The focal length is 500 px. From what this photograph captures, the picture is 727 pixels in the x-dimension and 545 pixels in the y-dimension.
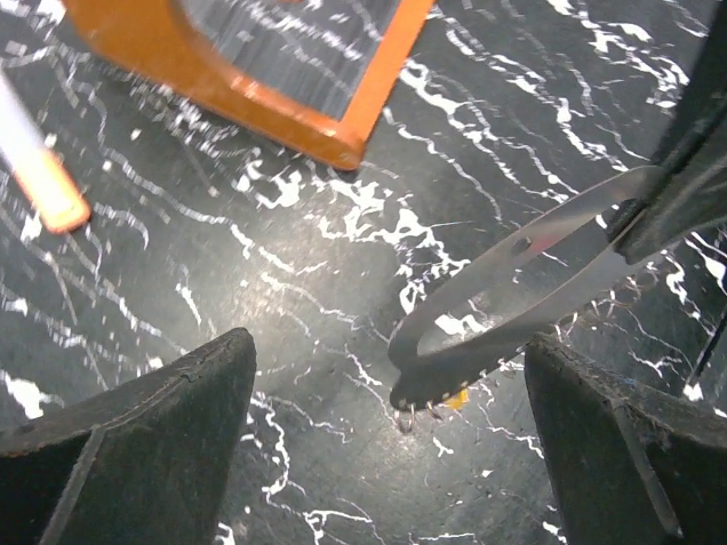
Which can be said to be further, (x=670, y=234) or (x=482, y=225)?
(x=482, y=225)

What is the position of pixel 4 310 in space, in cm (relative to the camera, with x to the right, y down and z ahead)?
(-20.5, 2.2, 29.3)

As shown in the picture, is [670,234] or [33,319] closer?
[670,234]

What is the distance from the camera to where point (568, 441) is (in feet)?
0.35

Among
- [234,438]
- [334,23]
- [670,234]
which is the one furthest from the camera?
[334,23]

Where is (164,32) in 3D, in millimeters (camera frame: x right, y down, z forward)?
(-107, -129, 272)

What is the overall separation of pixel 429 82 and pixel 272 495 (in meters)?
0.30

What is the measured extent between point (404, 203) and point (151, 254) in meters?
0.17

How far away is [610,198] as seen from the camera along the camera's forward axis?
17.1cm

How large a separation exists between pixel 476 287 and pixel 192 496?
0.12 m

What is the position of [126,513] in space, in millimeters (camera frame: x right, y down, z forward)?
(-38, 39, 81)

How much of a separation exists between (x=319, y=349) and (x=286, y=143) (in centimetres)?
13.9

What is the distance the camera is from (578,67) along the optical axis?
0.39 metres

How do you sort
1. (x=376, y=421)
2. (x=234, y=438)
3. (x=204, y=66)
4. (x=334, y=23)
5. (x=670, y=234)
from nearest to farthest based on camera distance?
1. (x=234, y=438)
2. (x=670, y=234)
3. (x=204, y=66)
4. (x=376, y=421)
5. (x=334, y=23)

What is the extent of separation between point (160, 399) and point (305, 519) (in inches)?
9.42

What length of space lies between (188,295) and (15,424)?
0.11m

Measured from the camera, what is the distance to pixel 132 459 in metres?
0.08

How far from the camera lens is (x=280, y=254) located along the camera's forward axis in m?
0.33

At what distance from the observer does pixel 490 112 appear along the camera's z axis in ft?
1.22

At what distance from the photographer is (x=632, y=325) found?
0.36 metres

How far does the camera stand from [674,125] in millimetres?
168

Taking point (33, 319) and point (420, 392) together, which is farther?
point (33, 319)

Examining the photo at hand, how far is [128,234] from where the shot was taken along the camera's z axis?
1.024ft
